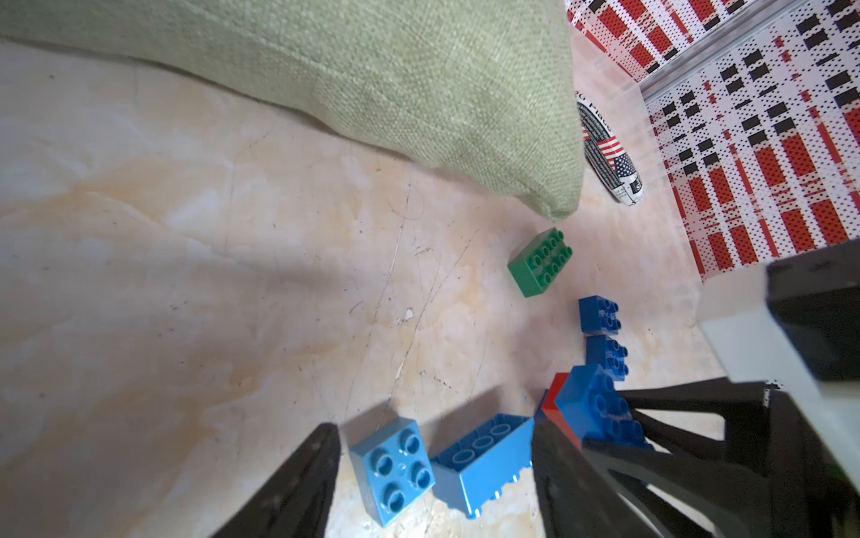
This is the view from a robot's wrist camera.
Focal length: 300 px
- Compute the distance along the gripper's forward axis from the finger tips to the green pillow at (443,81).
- 0.069 m
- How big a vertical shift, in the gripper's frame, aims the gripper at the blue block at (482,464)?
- 0.071 m down
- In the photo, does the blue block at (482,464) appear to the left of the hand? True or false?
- False
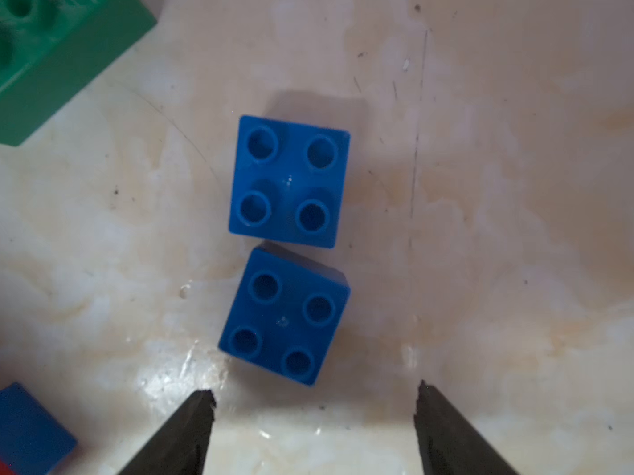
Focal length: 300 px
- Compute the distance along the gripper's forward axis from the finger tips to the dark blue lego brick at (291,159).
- 0.025 m
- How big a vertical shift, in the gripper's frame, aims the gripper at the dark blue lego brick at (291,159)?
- 0.070 m up
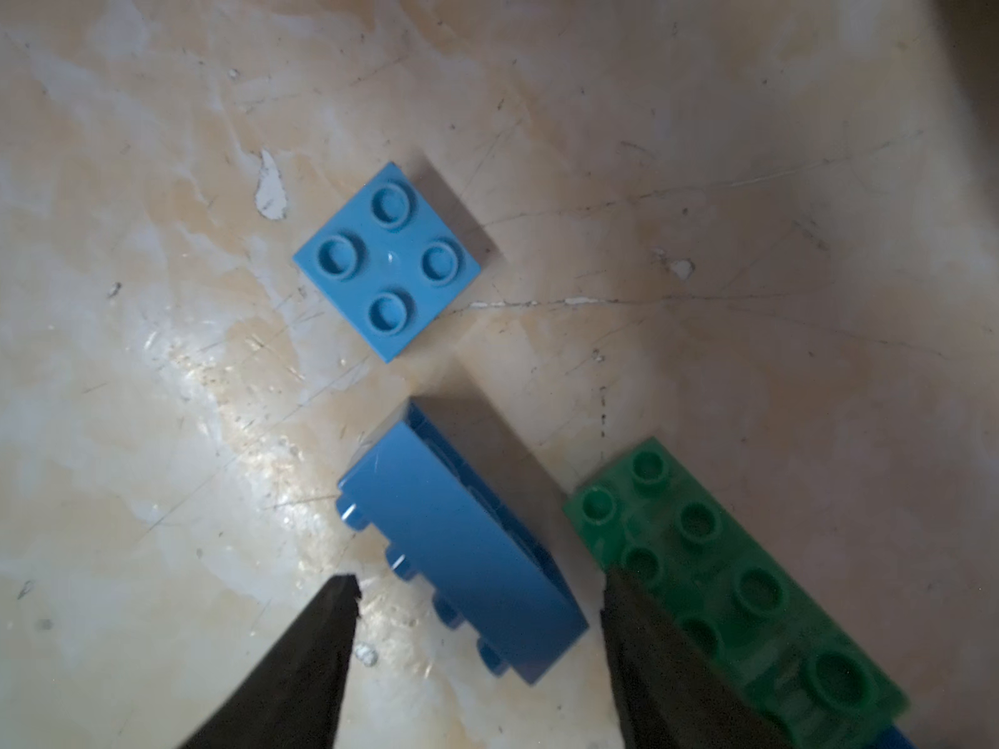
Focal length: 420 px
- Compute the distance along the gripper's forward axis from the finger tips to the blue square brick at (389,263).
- 0.036 m
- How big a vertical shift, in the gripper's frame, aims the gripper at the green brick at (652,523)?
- 0.009 m up
